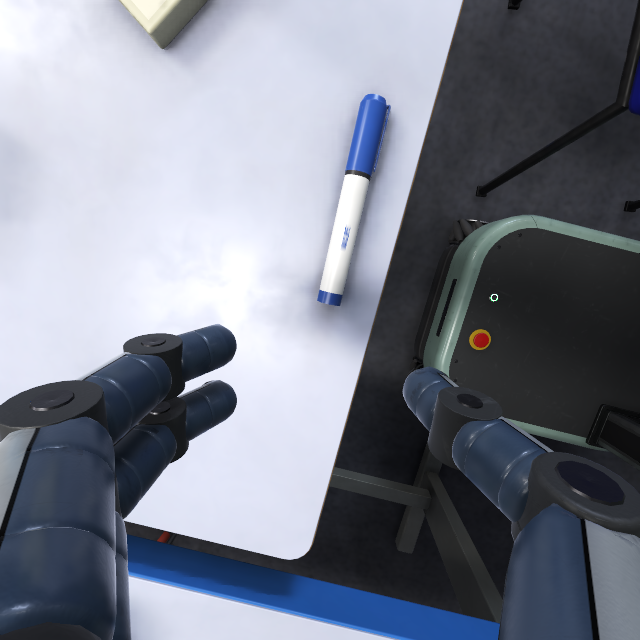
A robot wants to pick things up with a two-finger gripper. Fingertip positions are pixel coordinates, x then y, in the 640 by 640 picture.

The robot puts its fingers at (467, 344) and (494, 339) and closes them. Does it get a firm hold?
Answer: Yes

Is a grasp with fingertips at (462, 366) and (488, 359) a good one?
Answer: No

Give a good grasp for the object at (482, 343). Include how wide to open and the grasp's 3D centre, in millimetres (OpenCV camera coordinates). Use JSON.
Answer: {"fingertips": [[463, 339], [498, 339]], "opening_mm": 78, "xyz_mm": [361, 44, 749]}

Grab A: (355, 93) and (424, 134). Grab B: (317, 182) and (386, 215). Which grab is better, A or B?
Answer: B

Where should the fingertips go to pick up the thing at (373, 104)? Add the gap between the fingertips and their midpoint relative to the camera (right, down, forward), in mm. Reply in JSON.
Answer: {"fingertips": [[322, 200], [377, 214]], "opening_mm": 40, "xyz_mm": [21, -78, 231]}

